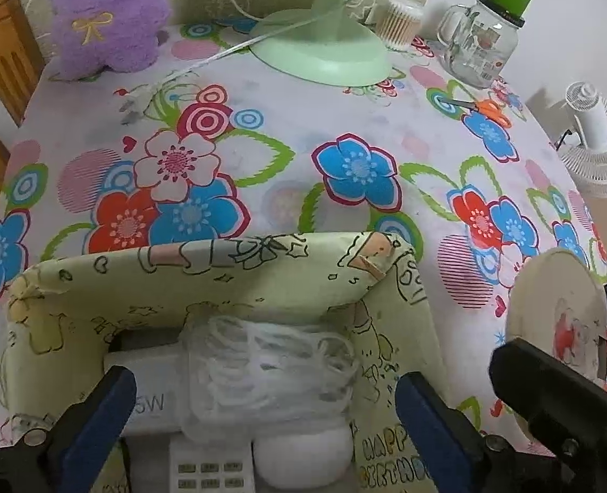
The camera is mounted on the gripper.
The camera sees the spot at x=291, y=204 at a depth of 24.1cm.
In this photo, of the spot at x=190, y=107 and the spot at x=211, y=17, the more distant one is the spot at x=211, y=17.
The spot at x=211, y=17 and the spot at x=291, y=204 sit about 32.6cm from each other.
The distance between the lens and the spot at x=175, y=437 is 14.1cm.
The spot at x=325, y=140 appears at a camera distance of 27.7cm.
